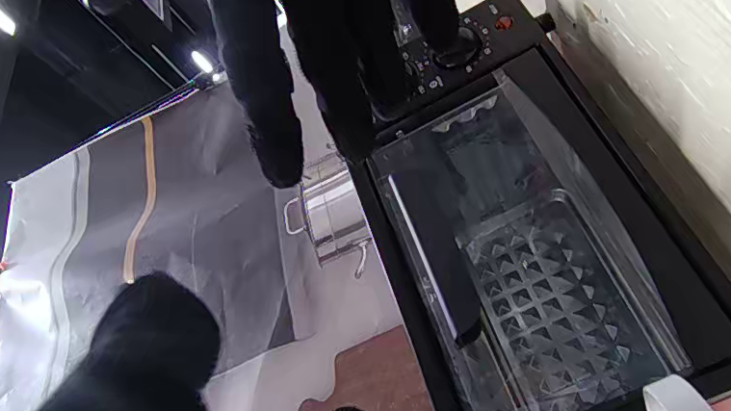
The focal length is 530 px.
Determine the distance from the oven located at (542, 257) to the surface at (322, 374). Measure in centimeters. No need to be exact.
That's roughly 44 cm.
Depth reading at the oven located at (542, 257) in centimeters? No need to be exact.
Depth: 32 cm.
What's the extra depth of the surface at (64, 244) beyond the surface at (546, 187) in centimeters? No need to be exact.
85 cm, approximately.
